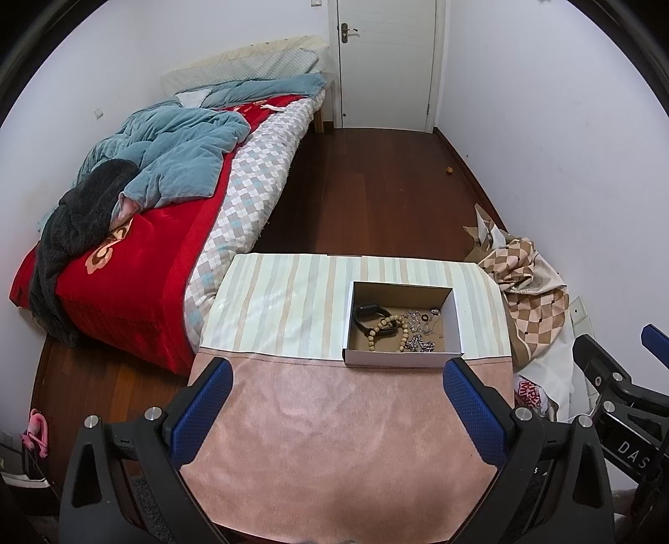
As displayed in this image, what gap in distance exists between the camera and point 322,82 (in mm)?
1446

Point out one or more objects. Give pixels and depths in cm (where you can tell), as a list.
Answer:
- white cardboard box (402,359): 36.2 cm
- black band (368,311)
- bed (138,251): 49.8 cm
- table (293,414): 35.8 cm
- wooden bead bracelet (386,323)

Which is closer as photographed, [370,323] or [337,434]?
[337,434]

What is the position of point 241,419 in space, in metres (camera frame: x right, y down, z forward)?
(-0.152, 0.217, 0.351)

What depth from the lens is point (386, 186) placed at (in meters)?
1.451

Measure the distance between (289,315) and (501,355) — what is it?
40.6cm

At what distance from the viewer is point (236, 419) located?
13.78 inches

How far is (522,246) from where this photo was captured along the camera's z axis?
0.718m

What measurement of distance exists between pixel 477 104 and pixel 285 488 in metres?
1.944

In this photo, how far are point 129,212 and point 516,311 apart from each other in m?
1.312

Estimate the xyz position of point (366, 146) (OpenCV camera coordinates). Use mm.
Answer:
(237, -1084, 1803)

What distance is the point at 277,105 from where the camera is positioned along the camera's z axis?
1155mm

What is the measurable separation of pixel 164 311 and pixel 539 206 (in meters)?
1.343

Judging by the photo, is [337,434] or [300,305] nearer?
[337,434]

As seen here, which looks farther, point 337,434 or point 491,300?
point 491,300

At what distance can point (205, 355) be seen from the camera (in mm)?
414

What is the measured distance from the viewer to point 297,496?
10.99 inches

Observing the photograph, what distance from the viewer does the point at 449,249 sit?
1148 mm
